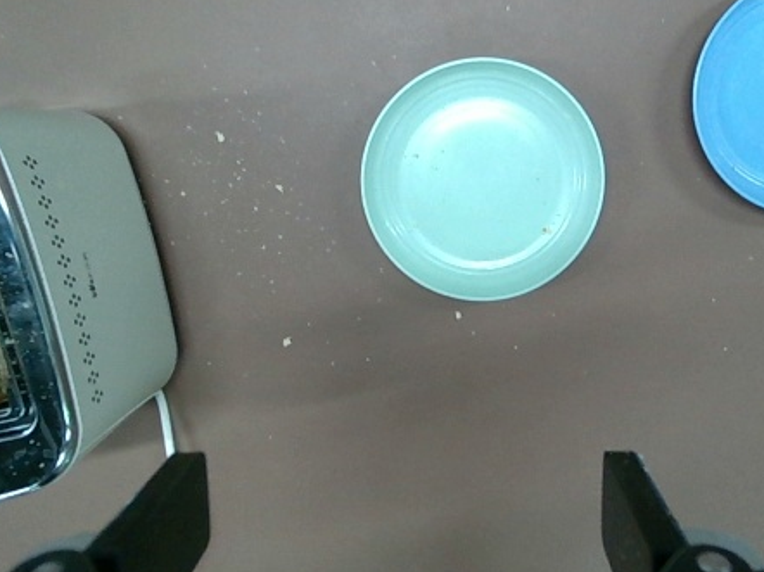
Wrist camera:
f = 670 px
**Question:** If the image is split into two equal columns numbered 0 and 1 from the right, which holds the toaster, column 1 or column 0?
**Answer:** column 1

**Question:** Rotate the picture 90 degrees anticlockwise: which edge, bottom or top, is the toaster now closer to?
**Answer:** bottom

